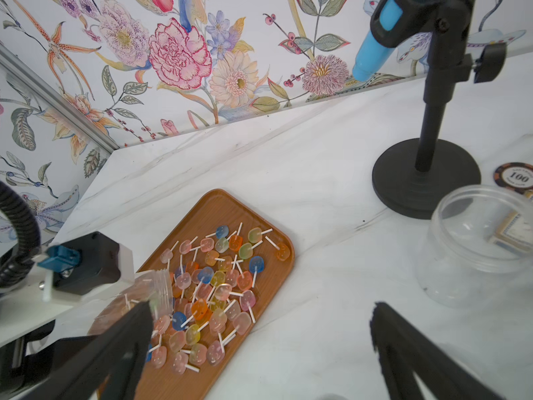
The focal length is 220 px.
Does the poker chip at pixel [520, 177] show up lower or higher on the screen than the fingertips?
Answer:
Higher.
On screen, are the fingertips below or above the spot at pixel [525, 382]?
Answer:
Above.
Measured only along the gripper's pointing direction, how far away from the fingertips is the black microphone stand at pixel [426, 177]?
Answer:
18.9 centimetres.
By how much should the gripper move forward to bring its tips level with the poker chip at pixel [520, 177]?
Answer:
16.6 centimetres.
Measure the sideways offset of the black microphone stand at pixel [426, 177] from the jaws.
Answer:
19.8 centimetres to the right.
